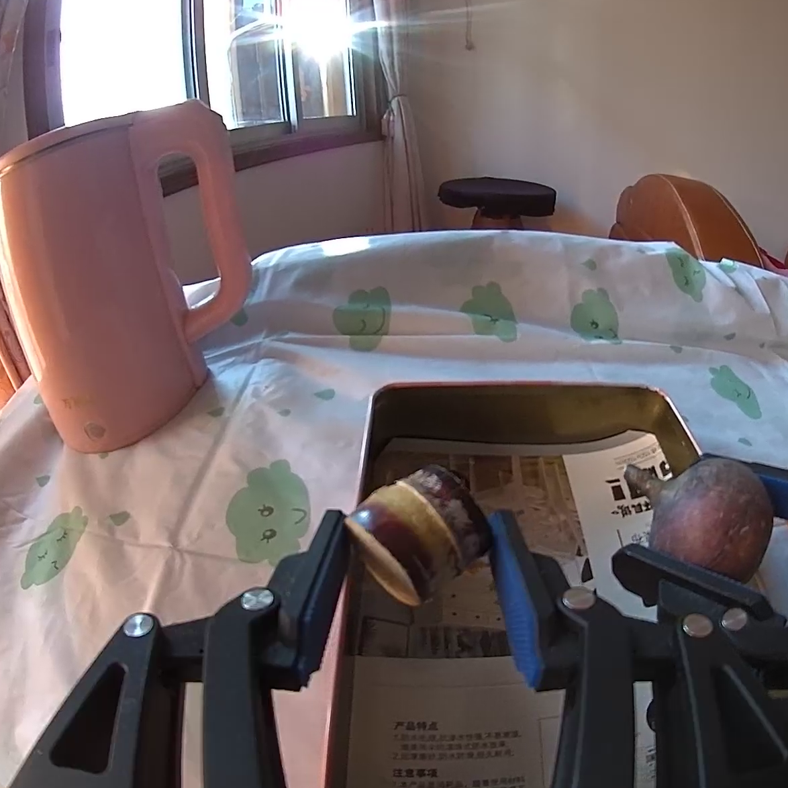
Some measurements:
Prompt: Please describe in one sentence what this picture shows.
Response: Black and blue gripper jaws hold a short, cut brown-and-tan piece and a round purplish object over a rectangular tray lined with printed paper, on a table with a patterned cloth and a pink kettle near a sunlit window.

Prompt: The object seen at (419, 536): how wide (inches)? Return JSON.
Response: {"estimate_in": 1.4}

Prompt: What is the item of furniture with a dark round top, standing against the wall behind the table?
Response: A stool.

